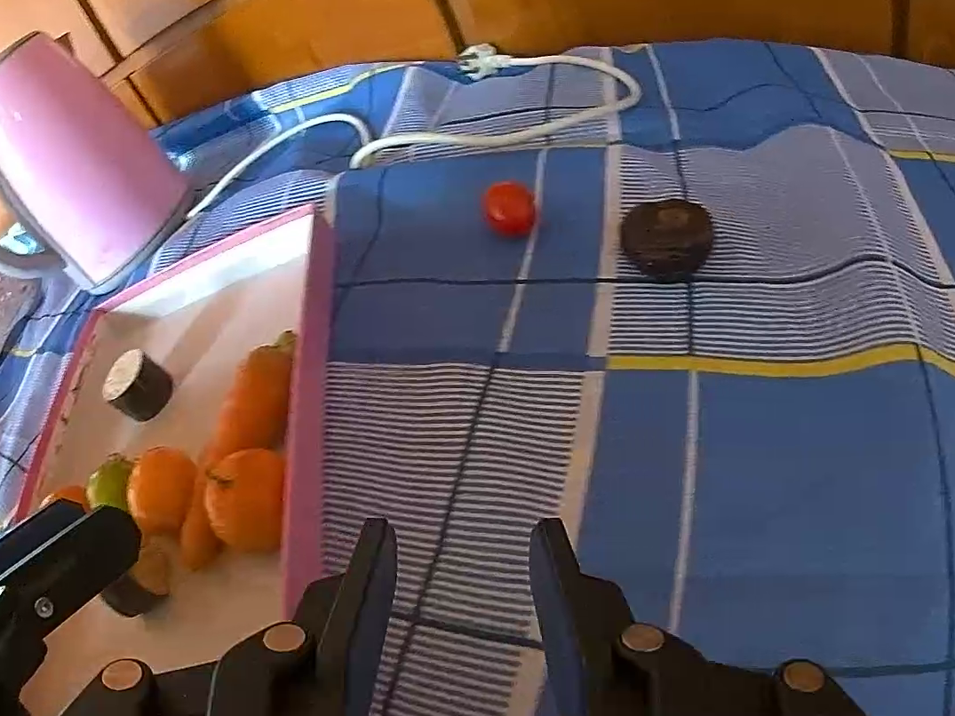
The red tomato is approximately 0.03 m in width.
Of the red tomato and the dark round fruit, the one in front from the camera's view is the dark round fruit.
